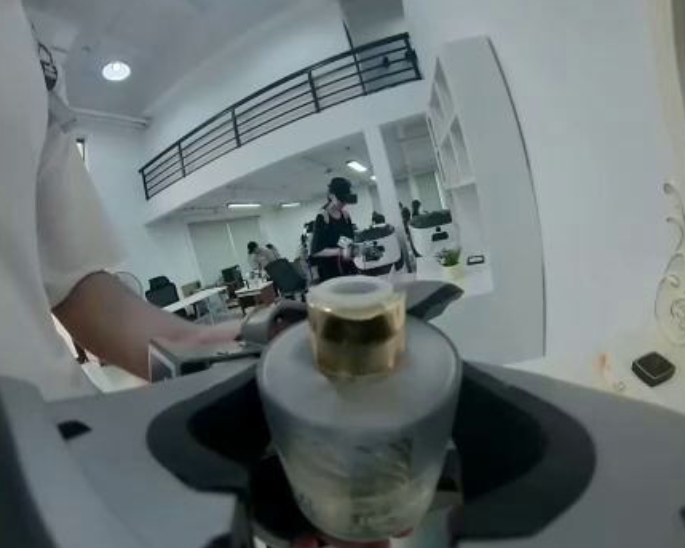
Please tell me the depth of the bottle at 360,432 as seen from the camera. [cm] 5.7 cm
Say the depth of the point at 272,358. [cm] 7.6 cm
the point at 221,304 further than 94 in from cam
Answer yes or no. Yes
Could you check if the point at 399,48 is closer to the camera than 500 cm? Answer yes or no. Yes
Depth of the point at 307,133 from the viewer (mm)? 3235 mm
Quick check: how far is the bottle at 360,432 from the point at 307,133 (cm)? 386.4 cm
